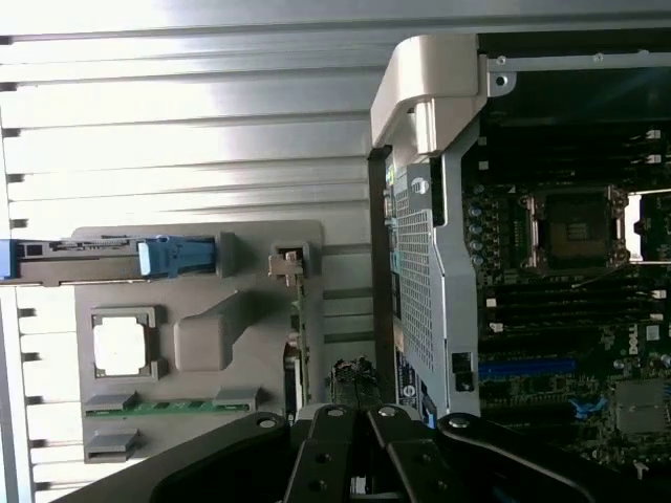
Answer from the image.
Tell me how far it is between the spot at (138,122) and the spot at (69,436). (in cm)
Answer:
29 cm
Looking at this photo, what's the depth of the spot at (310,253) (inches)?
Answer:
14 in
